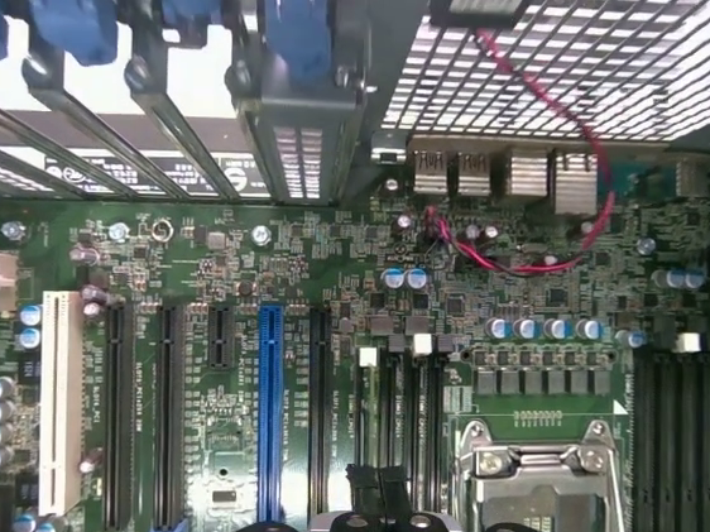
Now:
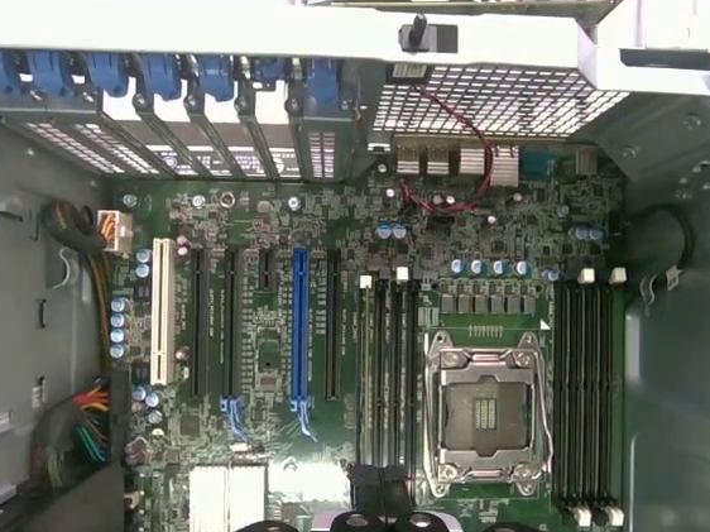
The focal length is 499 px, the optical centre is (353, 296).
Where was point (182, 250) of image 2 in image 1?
[90, 308]
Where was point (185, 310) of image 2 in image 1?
[98, 394]
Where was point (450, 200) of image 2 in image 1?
[491, 232]
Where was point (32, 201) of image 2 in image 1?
out of view
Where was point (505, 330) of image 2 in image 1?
[566, 416]
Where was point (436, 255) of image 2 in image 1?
[468, 311]
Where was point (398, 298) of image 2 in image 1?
[415, 375]
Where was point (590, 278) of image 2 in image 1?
[693, 347]
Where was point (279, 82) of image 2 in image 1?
[215, 30]
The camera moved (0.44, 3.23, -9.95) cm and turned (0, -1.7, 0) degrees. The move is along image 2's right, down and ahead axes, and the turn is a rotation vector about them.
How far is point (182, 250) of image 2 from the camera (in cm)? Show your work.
Match in image 1: (90, 308)
Lens distortion: small
Corrected for the turn = (90, 308) rotated by (0, 1.7, 0) degrees = (109, 308)
Shift in x = 109 - 182 = -73 px
Pixels from centre = 109 - 353 = -244 px
Depth = (focal length × move right - pixels from centre × move ahead) / shift = (499 × 0.44 - (-244) × (-9.95)) / (-73) = (219.56 - 2427.8) / (-73) = -2208.24 / (-73) = 30.2 cm
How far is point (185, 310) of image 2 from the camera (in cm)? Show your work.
Match in image 1: (98, 394)
Lens distortion: small
Corrected for the turn = (98, 394) rotated by (0, 1.7, 0) degrees = (116, 393)
Shift in y = 393 - 310 = 83 px
Pixels from centre = 393 - 296 = 97 px
Depth = (focal length × move down - pixels from centre × move ahead) / shift = (499 × 3.23 - 97 × (-9.95)) / 83 = (1611.77 - (-965.15)) / 83 = 2576.92 / 83 = 31.0 cm
